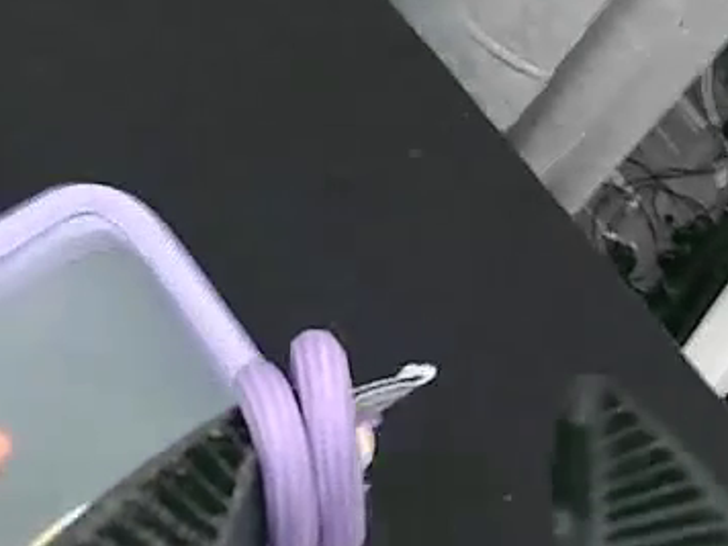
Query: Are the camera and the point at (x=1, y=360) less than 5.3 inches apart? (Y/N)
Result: N
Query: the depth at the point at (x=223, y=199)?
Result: The camera is 12.7 inches from the point at (x=223, y=199).
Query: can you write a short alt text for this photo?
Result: a wrist camera view of two dark ribbed gripper fingers over a black surface, with a purple-trimmed translucent item at the left.
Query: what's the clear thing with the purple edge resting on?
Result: a black surface
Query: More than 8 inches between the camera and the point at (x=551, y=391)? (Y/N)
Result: Y
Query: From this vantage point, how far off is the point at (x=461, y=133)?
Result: It's roughly 14.9 inches from the lens.
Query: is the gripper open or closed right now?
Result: it's open
